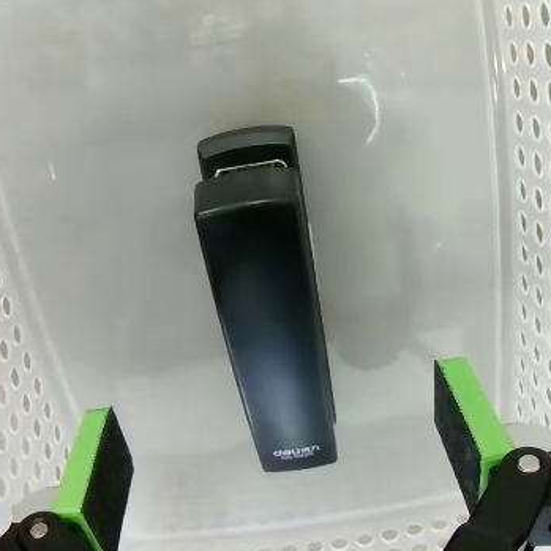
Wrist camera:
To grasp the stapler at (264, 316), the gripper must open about 28 mm.
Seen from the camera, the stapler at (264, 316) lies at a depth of 161 mm.
